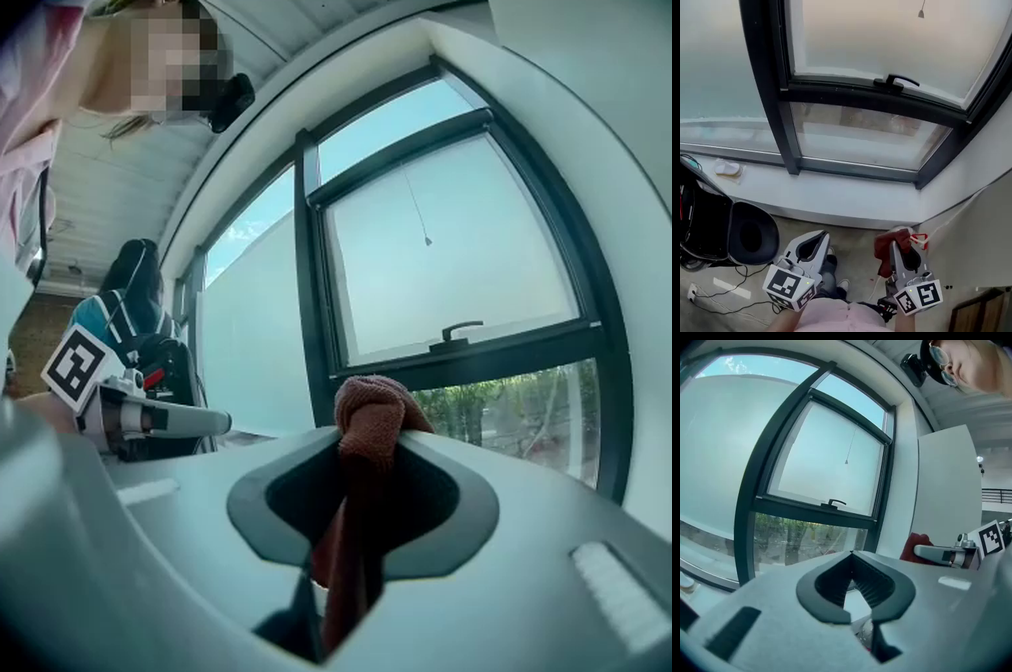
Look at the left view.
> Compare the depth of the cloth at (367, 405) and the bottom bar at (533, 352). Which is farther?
the bottom bar
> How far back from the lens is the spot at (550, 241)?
36.3 centimetres
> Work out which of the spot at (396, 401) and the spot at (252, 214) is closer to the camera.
the spot at (396, 401)
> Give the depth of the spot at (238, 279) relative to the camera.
137.9 centimetres
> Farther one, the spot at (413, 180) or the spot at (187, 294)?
the spot at (187, 294)
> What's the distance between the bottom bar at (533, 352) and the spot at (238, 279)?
162.3 centimetres
